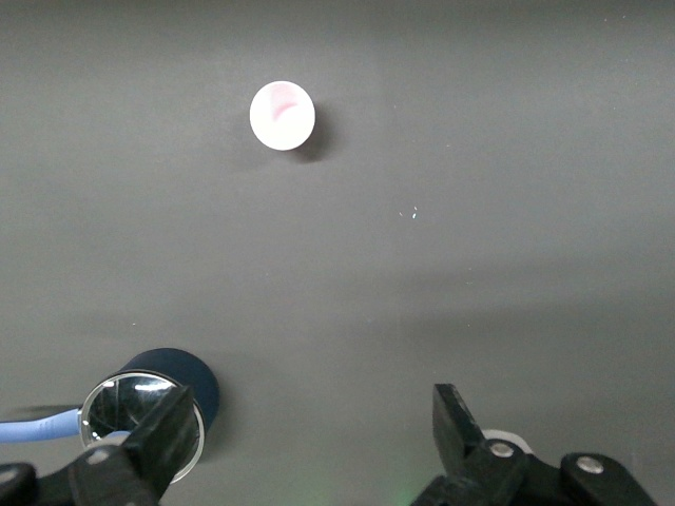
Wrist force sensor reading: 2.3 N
Query: Estimate depth: the point @ (281, 114).
Result: 50.1 cm
Query: dist pixel (164, 377) to the point @ (281, 114)?
Result: 38.4 cm
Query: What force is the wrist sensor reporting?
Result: 2.3 N
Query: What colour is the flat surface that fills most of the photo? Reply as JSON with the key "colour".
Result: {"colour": "grey"}
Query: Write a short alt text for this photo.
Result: A black robot gripper reaches over a grey surface holding a small white round object and a dark blue cylindrical object with a shiny rim.
Query: Compute the depth of pixel (176, 266) in camera coordinates.
Result: 59.3 cm
Query: How far off is pixel (565, 387) from whoever took this picture?
Result: 62.0 cm
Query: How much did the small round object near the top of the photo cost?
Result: I can't tell what it cost, since the photo doesn't show a price.
